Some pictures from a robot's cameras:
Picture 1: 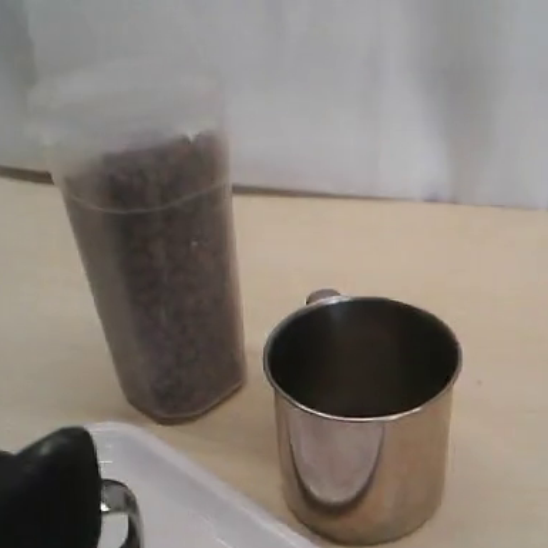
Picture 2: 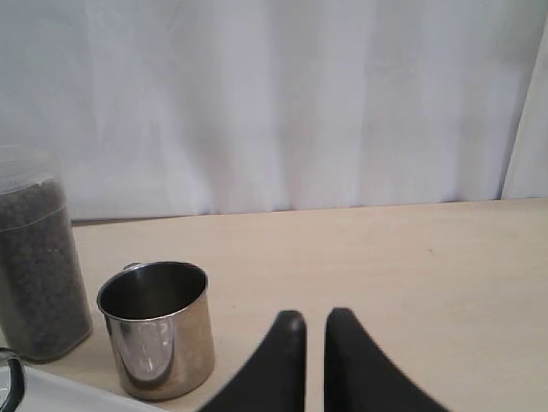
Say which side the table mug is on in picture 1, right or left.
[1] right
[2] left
[1]
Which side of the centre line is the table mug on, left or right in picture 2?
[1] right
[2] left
[2]
